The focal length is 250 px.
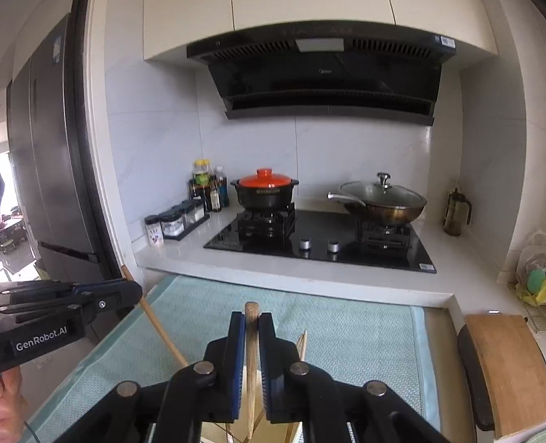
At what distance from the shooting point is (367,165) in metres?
1.031

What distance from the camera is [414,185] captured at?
3.247ft

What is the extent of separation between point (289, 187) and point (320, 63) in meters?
0.484

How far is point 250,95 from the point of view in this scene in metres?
0.927

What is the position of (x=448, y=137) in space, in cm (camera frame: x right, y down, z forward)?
(78.1, -39.8, 86.4)

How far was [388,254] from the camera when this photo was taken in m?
0.727

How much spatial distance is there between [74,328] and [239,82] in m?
1.003

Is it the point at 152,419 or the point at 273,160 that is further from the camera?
the point at 273,160

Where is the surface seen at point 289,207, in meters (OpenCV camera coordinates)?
(0.066, -0.053, 0.971)

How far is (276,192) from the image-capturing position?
85.0cm

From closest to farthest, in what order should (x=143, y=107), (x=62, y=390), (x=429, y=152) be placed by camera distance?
(x=62, y=390), (x=143, y=107), (x=429, y=152)

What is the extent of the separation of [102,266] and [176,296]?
1.348 feet

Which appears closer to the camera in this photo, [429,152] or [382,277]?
[382,277]

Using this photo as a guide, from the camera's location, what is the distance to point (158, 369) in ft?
1.356

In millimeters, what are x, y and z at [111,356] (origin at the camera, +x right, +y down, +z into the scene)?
(-371, 306, 425)

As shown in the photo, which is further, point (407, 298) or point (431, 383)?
point (407, 298)

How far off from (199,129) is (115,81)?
1.847ft

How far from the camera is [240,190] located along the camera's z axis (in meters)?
0.885

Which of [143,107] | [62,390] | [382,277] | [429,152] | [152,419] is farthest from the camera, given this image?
[429,152]

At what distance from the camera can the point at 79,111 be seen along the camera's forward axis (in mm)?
562

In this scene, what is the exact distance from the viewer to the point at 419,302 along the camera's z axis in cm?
55.5

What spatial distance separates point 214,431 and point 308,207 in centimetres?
98.7

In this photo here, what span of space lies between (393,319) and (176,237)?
0.767 metres
